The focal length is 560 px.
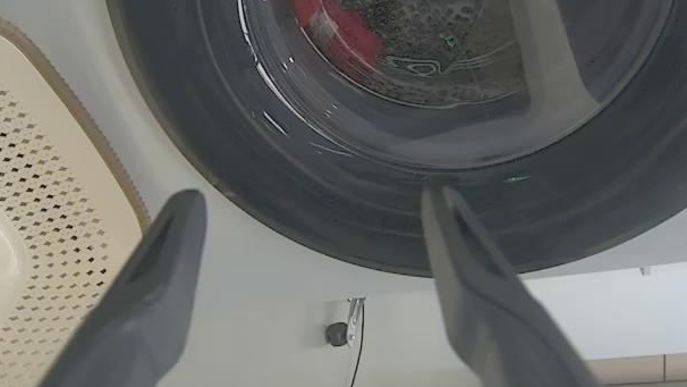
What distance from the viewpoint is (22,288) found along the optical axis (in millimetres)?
436

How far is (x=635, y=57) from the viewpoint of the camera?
1.281 ft

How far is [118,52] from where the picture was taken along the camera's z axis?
1.324 feet

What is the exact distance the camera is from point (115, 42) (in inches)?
15.69
